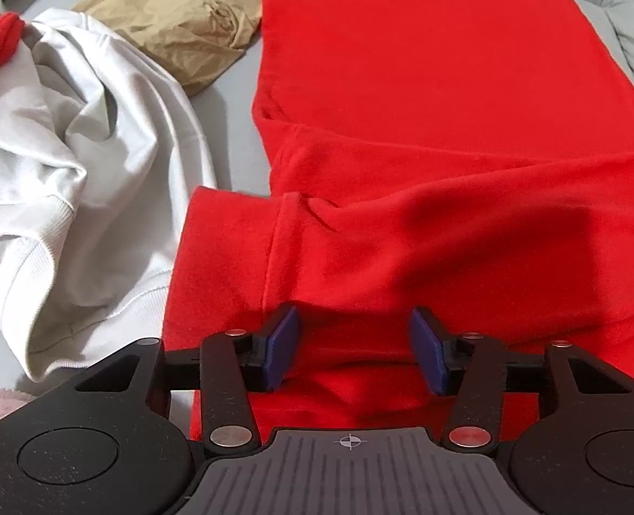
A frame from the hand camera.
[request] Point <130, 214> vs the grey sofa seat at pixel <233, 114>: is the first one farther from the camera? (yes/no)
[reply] no
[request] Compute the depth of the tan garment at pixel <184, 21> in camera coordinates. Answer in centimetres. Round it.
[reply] The depth of the tan garment at pixel <184, 21> is 24cm.
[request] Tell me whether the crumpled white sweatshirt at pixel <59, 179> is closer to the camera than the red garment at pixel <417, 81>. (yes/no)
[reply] yes
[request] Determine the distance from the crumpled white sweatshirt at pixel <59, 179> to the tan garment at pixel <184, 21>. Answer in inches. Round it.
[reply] The vector from the crumpled white sweatshirt at pixel <59, 179> to the tan garment at pixel <184, 21> has a length of 7in.
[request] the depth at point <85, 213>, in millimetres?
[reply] The camera is separated from point <85, 213> by 142mm.
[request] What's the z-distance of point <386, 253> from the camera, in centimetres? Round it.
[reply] From the viewpoint of this photo, point <386, 253> is 17cm away.
